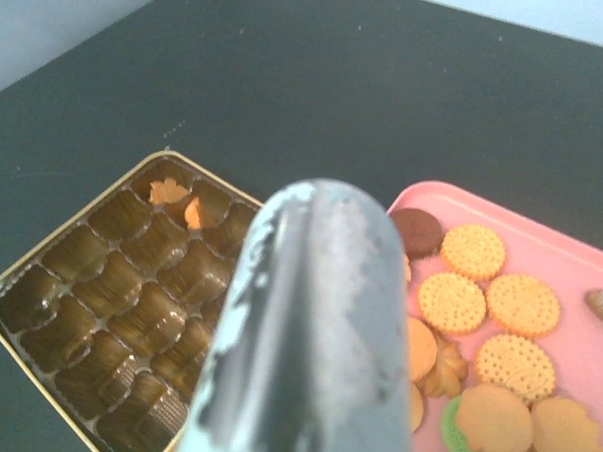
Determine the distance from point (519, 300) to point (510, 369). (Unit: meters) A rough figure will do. Best guess: 0.05 metres.
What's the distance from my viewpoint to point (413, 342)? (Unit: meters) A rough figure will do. Close to 0.27 metres.
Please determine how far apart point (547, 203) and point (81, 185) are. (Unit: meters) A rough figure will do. The distance is about 0.43 metres.
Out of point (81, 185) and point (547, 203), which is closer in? Point (547, 203) sits closer.
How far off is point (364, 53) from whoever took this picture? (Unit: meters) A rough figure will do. About 0.50 metres from the camera.
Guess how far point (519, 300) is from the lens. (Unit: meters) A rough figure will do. That's 0.29 metres.
